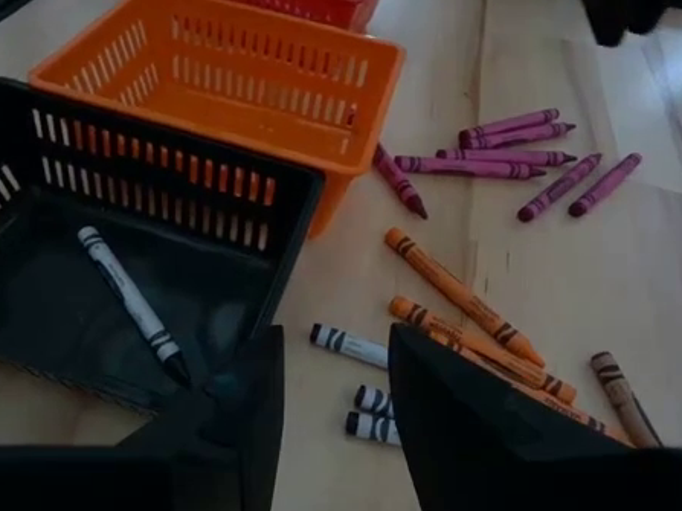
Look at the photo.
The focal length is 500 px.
real distance pixel column 402, row 200 to pixel column 17, row 374: 7.8 inches.
pixel column 17, row 374 distance to camera: 6.9 inches.
estimated 3D distance, pixel column 174, row 223 to pixel column 150, row 331: 2.3 inches.
more remote of pixel column 150, row 331 and pixel column 174, row 223: Pixel column 174, row 223.
point-to-point distance pixel column 644, row 244–pixel column 110, row 275: 11.0 inches.
pixel column 569, row 231 distance from lens: 11.2 inches.
